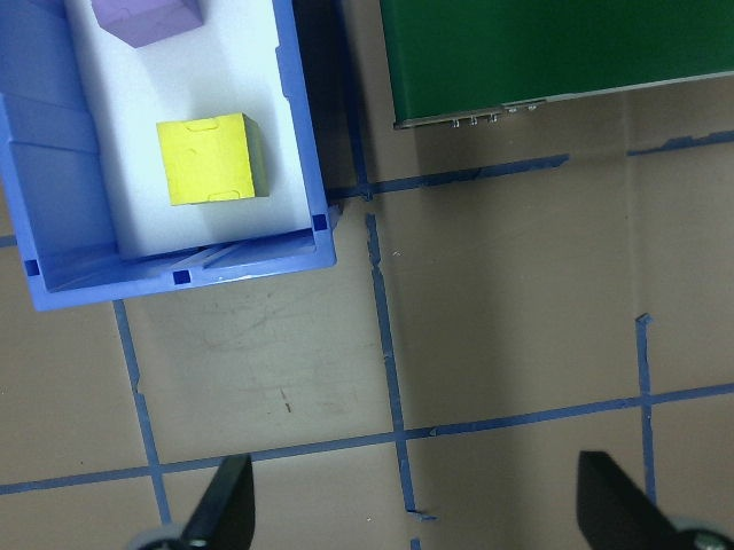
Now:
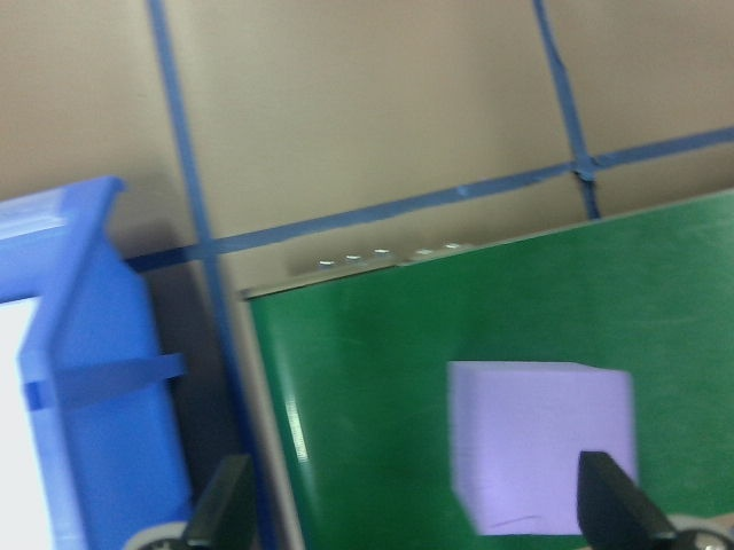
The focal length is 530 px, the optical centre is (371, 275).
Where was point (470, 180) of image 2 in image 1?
out of view
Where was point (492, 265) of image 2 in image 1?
out of view
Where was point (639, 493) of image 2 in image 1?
on the gripper
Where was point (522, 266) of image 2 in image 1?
out of view
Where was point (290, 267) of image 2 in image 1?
out of view
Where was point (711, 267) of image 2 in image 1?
out of view
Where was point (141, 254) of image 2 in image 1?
out of view
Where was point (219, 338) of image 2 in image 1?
out of view
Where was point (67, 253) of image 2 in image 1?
out of view
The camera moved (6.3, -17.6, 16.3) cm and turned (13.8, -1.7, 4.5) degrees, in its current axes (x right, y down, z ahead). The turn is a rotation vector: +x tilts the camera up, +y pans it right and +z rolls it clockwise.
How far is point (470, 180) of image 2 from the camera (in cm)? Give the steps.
Match in image 1: out of view, so can't triangulate
Depth by eye ≈ 33.0 cm
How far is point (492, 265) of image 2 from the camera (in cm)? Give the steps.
Match in image 1: out of view, so can't triangulate
Depth by eye ≈ 25.8 cm
